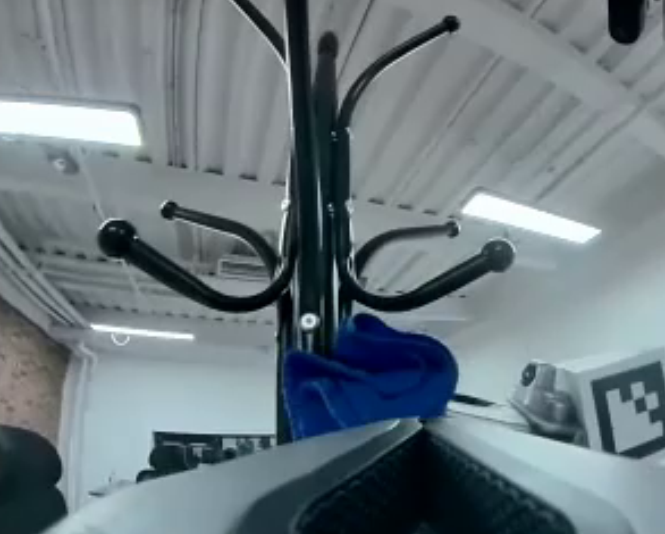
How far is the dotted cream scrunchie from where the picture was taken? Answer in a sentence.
I don't see any dotted cream scrunchie in this image.
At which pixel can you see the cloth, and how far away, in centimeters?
<368, 380>, 17 cm
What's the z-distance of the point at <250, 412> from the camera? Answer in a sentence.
The distance from the camera to the point at <250, 412> is 487 cm.
